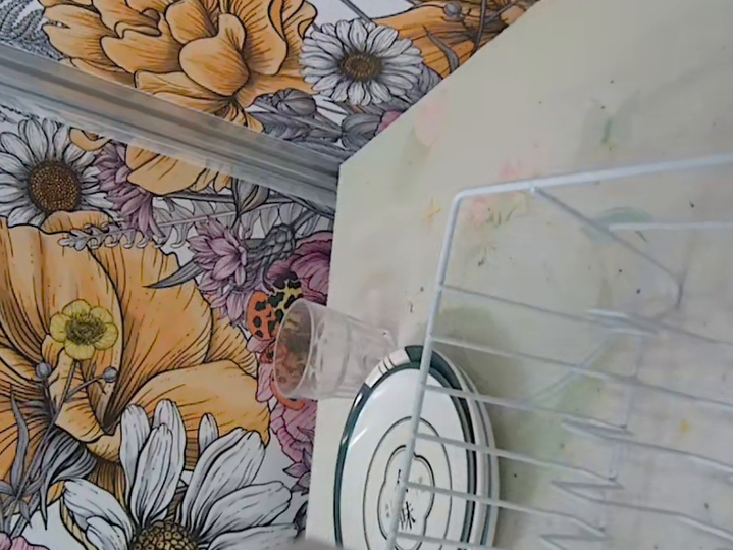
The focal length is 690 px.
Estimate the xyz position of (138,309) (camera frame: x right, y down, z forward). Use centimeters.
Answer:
(-24.9, 3.9, 72.9)

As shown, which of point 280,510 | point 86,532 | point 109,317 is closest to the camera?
point 86,532

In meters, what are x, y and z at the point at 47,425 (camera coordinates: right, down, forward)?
(-0.319, 0.142, 0.657)

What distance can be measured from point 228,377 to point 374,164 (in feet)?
0.89

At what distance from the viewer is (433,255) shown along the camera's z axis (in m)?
0.60

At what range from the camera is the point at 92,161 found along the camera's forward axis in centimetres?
74.0

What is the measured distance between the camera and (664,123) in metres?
0.41

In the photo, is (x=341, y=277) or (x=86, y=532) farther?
(x=341, y=277)

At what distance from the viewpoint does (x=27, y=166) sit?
705 millimetres

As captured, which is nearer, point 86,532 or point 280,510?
point 86,532

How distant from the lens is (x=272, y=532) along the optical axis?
2.453 ft

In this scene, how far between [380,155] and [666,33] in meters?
0.35

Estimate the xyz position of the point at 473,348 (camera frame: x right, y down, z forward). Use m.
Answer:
(0.080, 0.056, 0.525)

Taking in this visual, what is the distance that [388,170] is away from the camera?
2.343 feet

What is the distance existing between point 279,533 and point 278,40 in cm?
48.8

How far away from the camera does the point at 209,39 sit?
0.67 meters

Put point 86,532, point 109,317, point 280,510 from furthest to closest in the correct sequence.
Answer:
point 280,510, point 109,317, point 86,532

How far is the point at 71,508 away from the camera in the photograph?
25.64 inches

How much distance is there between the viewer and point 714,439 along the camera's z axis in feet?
1.11

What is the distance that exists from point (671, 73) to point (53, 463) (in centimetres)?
61.0

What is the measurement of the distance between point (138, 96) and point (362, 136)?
0.828 feet

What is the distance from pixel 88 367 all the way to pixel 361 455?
0.31 m
